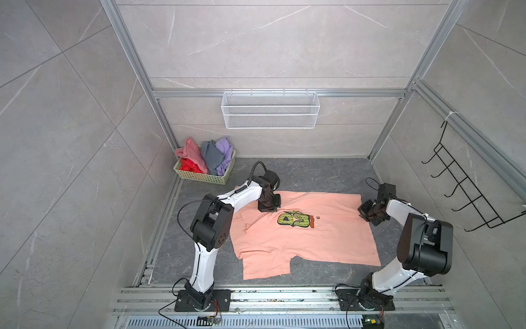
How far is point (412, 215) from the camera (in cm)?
50.1
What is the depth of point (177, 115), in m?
1.041
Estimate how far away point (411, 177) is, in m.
0.950
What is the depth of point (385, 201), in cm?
71.5
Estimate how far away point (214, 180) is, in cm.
107.4
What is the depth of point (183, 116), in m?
1.050
